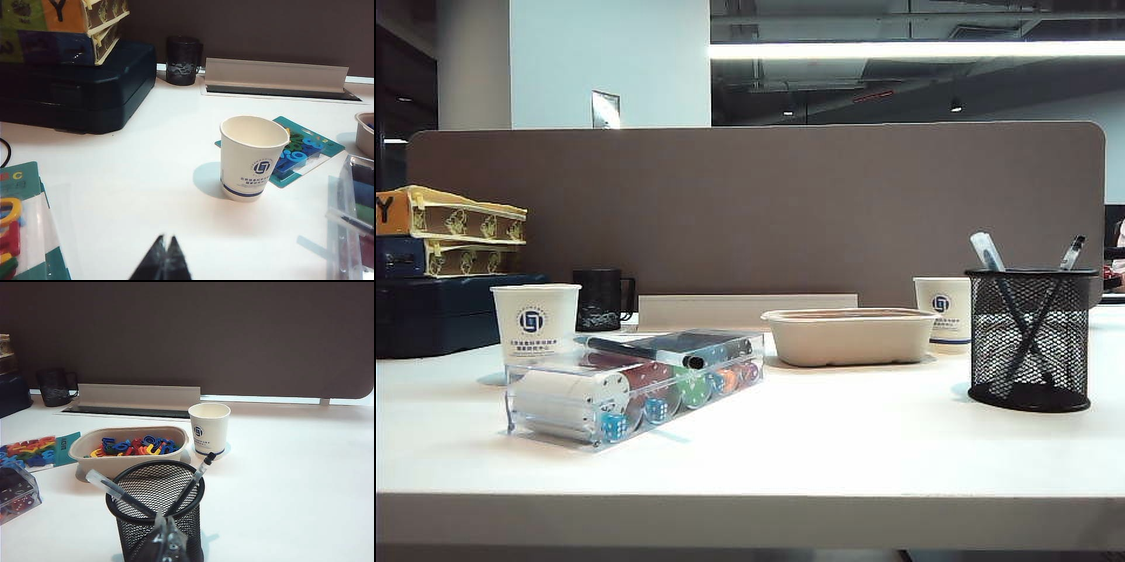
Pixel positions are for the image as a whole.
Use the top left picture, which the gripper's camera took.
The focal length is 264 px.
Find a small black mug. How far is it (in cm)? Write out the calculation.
Pixel: (183, 60)
Opposite edges: (183, 85), (184, 36)
Apparent span = √((184 − 183)² + (85 − 36)²) = 49 px
Real span ≈ 11.5 cm
Distance = focal length × real span ÷ apparent span = 264 × 11.5 ÷ 49 = 62.0 cm
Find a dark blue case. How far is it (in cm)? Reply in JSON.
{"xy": [76, 88], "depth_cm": 37.9}
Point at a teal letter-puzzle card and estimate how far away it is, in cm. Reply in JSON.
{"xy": [304, 152], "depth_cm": 40.1}
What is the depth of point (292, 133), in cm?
44.9
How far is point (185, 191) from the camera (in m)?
0.325
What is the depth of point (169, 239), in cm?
26.5
